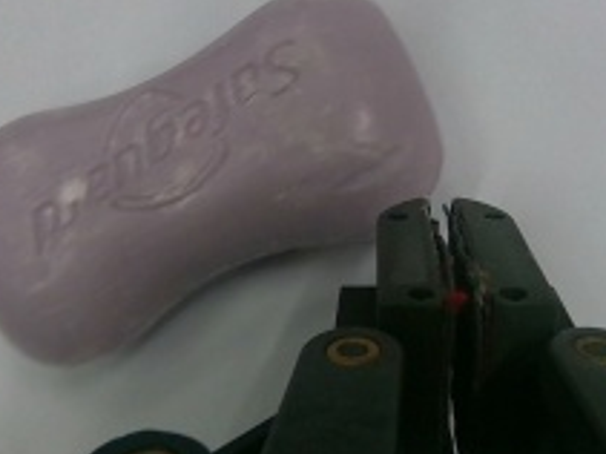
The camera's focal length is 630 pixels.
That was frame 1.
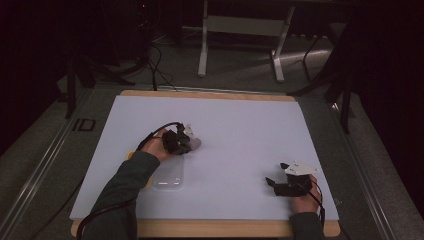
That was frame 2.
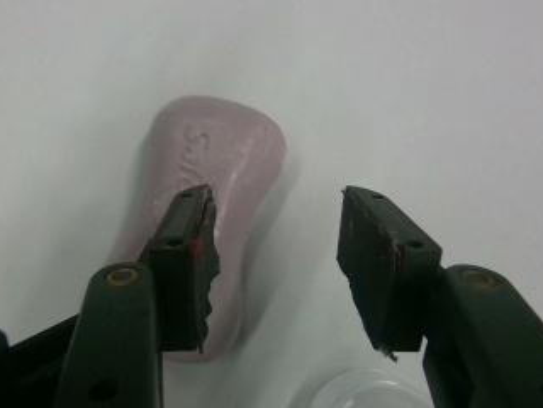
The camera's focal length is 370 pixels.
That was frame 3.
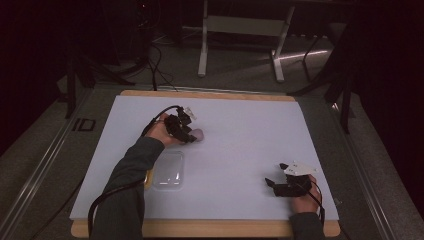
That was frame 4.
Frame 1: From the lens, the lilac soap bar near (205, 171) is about 4.5 inches away.
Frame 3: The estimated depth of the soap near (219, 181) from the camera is 4.7 inches.
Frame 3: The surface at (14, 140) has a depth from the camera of 6.1 inches.
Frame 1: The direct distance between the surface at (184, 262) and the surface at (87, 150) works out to 1.1 inches.
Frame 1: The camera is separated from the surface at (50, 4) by 6.5 inches.
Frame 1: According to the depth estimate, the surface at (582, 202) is 4.9 inches from the camera.
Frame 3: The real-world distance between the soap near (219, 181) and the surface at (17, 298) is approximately 3.9 inches.
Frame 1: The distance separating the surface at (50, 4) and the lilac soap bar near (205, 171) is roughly 3.2 inches.
